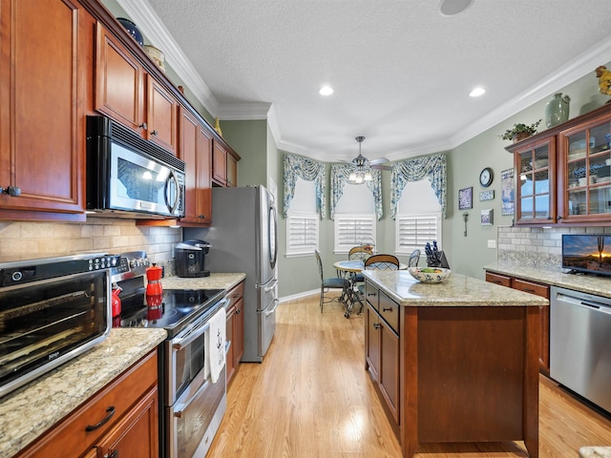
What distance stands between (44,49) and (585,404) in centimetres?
375

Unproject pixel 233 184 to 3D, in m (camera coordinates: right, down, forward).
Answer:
(-0.90, -0.56, 3.57)

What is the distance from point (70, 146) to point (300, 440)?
80.0 inches

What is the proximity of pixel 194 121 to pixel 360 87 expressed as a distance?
190cm

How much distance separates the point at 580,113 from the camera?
274cm

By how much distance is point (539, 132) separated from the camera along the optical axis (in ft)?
10.1

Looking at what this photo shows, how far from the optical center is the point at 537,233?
317 centimetres

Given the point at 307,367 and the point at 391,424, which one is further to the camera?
the point at 307,367

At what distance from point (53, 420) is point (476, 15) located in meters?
3.17

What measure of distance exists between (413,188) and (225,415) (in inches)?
190

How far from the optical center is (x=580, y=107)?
2.75 metres

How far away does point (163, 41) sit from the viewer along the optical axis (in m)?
2.40

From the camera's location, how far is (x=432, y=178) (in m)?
5.13

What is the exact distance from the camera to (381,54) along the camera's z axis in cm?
264

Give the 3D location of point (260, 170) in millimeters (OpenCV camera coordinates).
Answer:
(-597, -772, 3744)

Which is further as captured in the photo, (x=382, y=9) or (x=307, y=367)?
(x=307, y=367)

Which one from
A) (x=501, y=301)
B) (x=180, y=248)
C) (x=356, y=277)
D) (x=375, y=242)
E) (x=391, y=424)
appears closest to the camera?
(x=501, y=301)

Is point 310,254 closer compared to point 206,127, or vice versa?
point 206,127

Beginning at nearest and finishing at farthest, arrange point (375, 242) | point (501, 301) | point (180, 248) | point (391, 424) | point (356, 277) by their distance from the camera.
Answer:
1. point (501, 301)
2. point (391, 424)
3. point (180, 248)
4. point (356, 277)
5. point (375, 242)

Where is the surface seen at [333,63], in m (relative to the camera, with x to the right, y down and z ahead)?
(0.27, -1.61, 2.77)

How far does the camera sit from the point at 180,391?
1.38 metres

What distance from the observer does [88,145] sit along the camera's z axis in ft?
4.02

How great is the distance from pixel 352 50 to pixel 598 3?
1.75 m
